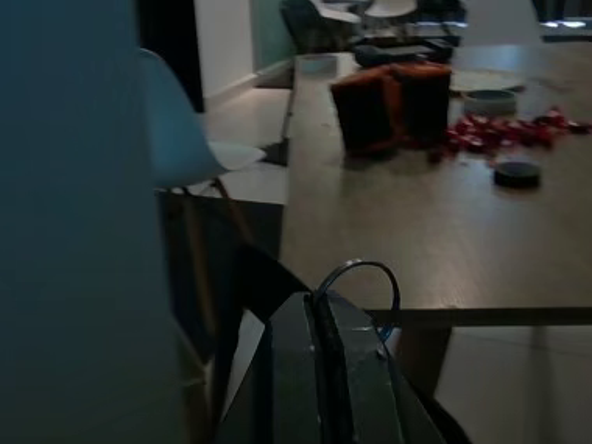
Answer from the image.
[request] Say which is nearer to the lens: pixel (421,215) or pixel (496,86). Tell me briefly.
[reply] pixel (421,215)
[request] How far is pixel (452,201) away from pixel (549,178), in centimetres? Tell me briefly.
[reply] 12.0 centimetres
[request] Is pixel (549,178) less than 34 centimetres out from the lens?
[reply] nope
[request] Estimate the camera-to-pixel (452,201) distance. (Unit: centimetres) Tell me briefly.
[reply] The depth is 58.5 centimetres.
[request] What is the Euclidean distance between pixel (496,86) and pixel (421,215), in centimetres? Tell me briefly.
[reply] Estimated: 52.0 centimetres.
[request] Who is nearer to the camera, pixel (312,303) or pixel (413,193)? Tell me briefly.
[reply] Pixel (312,303) is closest.
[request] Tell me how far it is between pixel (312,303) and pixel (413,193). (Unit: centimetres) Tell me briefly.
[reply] Roughly 51.8 centimetres.
